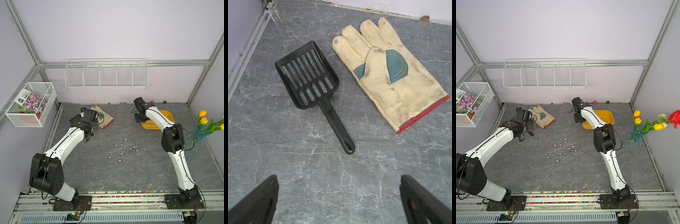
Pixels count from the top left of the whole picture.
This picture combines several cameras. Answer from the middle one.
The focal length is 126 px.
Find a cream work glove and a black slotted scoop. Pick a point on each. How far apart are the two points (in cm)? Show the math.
Cream work glove: pixel (389, 74), depth ≈ 26.9 cm
Black slotted scoop: pixel (310, 77), depth ≈ 28.4 cm
Offset in the image plane ≈ 17.3 cm
Depth offset = 28.4 - 26.9 = 1.5 cm
Total distance = √(offset in the image plane² + depth offset²) = √(17.3² + 1.5²) = 17.4 cm
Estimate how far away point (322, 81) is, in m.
0.280
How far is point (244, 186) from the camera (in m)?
0.239
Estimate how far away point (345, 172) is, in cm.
23.4
